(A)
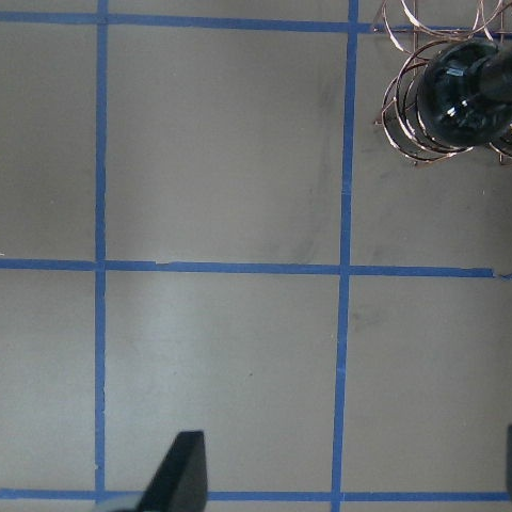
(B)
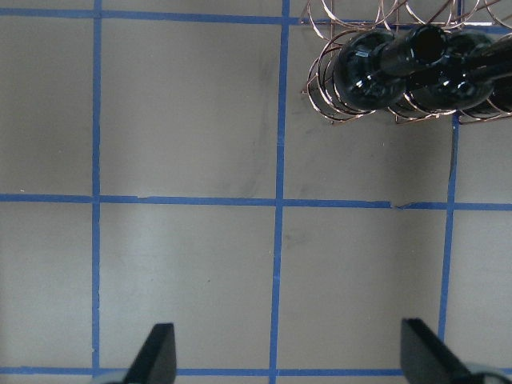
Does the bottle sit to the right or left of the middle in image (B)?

right

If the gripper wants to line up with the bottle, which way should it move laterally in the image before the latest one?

right

